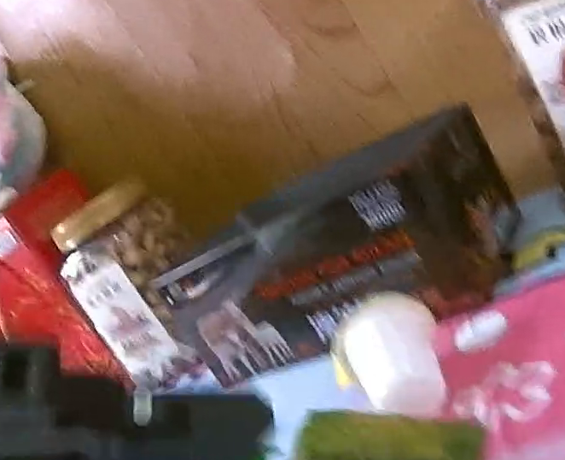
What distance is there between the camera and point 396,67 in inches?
17.93

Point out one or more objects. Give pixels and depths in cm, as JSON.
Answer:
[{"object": "white cup", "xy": [394, 355], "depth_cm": 24.4}]

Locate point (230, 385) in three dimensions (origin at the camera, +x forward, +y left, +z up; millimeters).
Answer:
(408, 36, -100)

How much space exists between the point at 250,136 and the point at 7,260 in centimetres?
23.8

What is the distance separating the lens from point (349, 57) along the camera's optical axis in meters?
0.467

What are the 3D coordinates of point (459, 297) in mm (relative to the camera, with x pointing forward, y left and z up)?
(296, -85, -32)

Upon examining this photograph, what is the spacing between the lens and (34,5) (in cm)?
55.5

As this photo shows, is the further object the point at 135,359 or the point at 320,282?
the point at 135,359

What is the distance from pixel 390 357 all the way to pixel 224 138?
1.123 ft

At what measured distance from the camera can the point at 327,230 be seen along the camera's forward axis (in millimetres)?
314

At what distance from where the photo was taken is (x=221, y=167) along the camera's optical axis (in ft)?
1.842

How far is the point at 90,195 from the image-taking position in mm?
632

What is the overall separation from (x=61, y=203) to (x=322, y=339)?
1.034 feet

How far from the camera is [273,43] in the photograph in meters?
0.486

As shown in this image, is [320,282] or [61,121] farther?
[61,121]

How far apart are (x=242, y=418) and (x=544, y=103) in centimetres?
24.2

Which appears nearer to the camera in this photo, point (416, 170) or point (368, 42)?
point (416, 170)

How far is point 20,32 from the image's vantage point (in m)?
0.578
